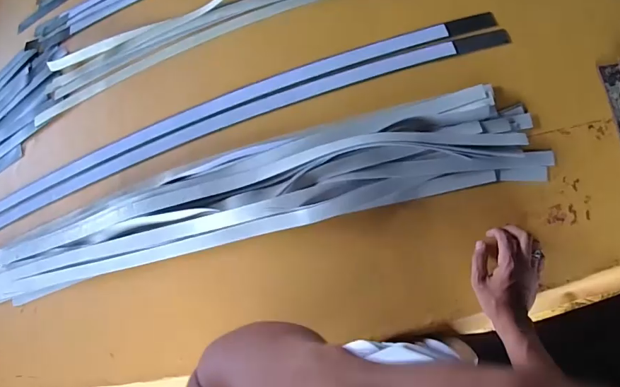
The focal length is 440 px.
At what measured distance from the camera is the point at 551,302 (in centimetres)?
57.9

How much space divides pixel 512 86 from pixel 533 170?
5.51 inches

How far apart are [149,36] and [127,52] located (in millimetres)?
55

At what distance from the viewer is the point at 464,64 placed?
2.074 feet

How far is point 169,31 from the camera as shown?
2.388 ft

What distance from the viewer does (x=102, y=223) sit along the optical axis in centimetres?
70.8

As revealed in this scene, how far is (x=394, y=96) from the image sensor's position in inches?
25.74

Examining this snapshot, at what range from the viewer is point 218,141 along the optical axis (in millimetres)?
683

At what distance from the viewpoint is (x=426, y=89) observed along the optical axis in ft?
2.105

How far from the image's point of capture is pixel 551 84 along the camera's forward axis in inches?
23.52

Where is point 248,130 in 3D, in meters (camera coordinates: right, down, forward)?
(-0.099, -0.099, 0.682)

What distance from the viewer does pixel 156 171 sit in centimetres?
70.2

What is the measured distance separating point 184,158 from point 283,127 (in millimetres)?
171

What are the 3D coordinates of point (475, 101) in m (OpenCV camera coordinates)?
(0.242, -0.139, 0.602)

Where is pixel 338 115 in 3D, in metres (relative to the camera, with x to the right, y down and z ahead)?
(0.042, -0.120, 0.664)
